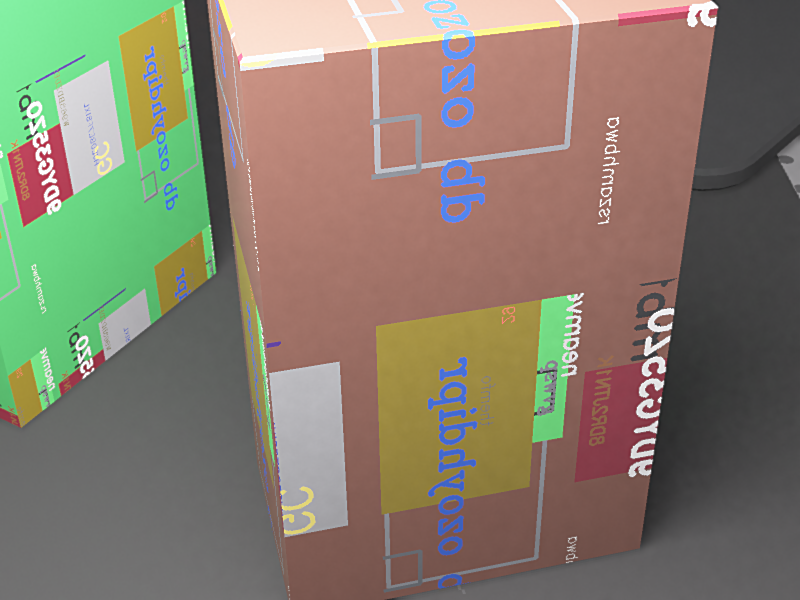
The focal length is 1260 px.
true distance point (16, 374) to point (200, 3): 32.6 cm
nearer of point (230, 95) and point (16, 374): Point (230, 95)
estimated depth of point (200, 3): 65.3 cm
straight-line distance point (517, 382) to point (72, 219): 15.6 cm
point (527, 227) depth from viewpoint: 27.2 cm
point (72, 219) depth: 37.9 cm
nearest to cam (point (168, 197)|point (517, 382)): Point (517, 382)
